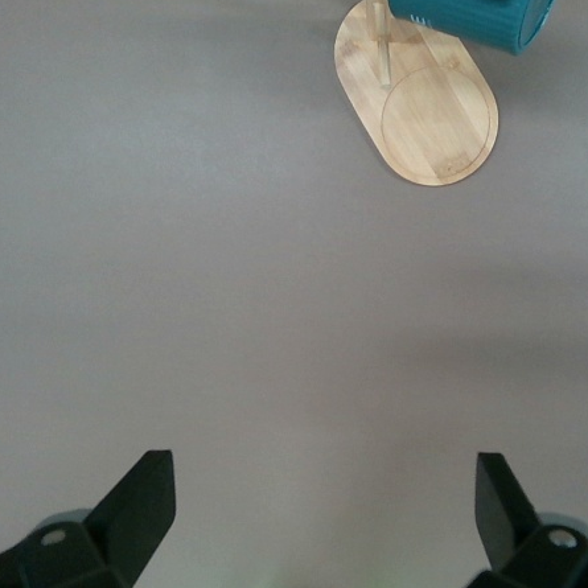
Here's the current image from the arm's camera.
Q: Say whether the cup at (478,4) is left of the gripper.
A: No.
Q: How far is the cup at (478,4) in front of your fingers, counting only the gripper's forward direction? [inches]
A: 7.1
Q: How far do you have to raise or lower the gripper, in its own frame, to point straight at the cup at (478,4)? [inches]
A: up: 9.0
